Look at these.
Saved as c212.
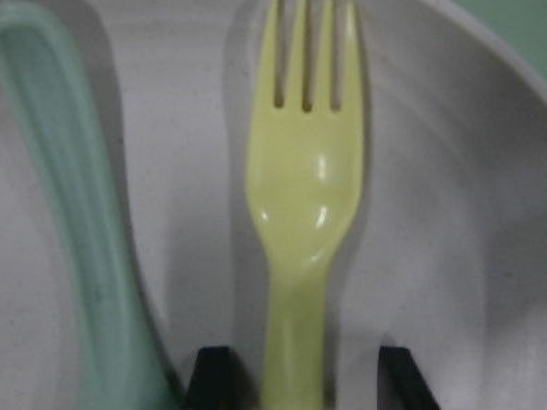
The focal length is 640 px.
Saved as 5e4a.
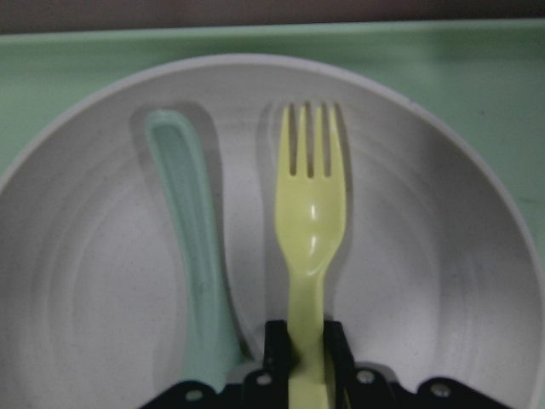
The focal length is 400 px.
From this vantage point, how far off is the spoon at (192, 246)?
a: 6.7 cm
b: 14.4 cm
b
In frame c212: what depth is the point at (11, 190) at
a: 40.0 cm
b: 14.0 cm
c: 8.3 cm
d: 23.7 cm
b
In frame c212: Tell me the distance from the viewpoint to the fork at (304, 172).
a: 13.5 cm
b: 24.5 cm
a
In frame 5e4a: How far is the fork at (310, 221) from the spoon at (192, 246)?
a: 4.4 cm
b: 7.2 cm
a
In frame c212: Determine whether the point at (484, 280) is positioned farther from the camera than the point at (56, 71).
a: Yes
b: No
a
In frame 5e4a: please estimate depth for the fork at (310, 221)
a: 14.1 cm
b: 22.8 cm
a
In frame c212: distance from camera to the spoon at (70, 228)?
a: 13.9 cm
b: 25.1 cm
a
